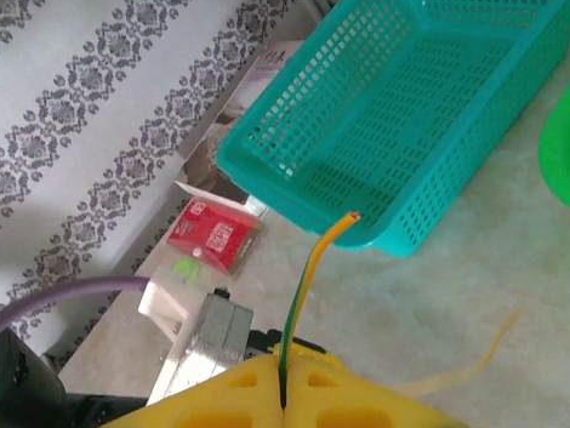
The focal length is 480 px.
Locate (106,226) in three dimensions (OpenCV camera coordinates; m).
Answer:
(-0.270, 0.018, 0.716)

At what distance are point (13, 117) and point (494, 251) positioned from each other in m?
0.576

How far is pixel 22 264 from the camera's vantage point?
659 mm

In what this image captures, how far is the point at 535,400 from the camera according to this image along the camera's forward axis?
343 millimetres

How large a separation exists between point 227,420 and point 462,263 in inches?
15.44

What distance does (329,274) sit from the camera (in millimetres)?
501

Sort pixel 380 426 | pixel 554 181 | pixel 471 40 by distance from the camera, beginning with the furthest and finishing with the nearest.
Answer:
pixel 471 40, pixel 554 181, pixel 380 426

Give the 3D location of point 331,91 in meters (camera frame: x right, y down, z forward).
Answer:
(0.058, -0.151, 0.587)

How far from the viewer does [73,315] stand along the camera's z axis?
728 mm

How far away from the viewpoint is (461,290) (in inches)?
16.33

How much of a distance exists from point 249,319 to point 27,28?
53.8 centimetres

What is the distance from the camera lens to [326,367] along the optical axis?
8.4 cm

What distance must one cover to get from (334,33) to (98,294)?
0.518 metres

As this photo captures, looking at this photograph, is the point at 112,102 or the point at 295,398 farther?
the point at 112,102

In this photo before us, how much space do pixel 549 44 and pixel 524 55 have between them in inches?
2.63

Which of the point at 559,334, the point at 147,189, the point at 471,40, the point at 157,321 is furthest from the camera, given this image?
the point at 147,189

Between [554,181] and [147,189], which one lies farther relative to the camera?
[147,189]

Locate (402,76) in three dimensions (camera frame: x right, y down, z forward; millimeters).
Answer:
(145, -171, 591)

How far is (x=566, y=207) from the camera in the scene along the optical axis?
0.401 m

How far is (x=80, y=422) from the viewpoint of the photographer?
0.243 metres

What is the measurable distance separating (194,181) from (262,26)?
29.9 centimetres

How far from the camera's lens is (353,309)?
46.4 cm

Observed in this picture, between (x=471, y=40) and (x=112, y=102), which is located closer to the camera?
(x=471, y=40)
